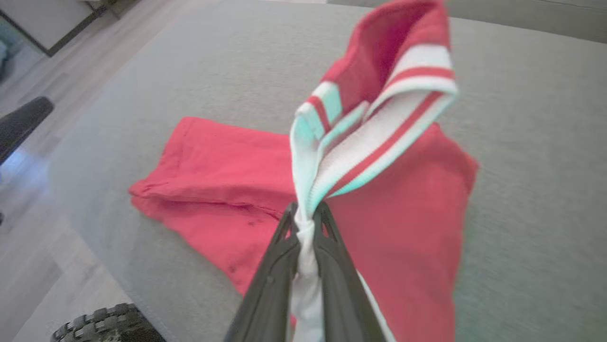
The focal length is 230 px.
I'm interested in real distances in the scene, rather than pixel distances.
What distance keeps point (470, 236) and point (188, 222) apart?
238 millimetres

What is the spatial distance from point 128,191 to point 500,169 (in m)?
0.362

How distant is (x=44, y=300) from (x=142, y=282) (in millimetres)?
941

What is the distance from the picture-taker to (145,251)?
0.251 metres

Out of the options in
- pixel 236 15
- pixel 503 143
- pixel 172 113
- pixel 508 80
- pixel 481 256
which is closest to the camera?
pixel 481 256

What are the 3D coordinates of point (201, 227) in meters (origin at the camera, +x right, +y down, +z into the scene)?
(-0.095, 0.035, 0.216)

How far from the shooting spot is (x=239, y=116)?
0.924ft

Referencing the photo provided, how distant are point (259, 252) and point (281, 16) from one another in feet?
1.265

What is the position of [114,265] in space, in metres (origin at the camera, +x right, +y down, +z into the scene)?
(-0.219, 0.087, 0.263)

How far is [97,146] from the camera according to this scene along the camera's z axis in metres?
0.348

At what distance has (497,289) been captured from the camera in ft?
0.492

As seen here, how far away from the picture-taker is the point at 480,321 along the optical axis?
0.146 m

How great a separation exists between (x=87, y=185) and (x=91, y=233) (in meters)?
0.079

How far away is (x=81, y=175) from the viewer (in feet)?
1.100

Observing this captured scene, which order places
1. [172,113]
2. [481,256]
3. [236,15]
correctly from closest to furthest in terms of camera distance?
[481,256], [172,113], [236,15]

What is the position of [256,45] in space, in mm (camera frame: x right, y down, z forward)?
(-72, -217, 348)

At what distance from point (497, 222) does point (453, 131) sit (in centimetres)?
8.4

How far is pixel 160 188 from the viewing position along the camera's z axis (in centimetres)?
23.4

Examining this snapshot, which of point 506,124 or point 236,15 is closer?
point 506,124

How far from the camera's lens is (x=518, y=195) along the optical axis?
16.9cm

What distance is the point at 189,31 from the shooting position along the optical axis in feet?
1.432

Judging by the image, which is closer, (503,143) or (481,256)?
(481,256)

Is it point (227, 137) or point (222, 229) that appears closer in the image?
point (222, 229)
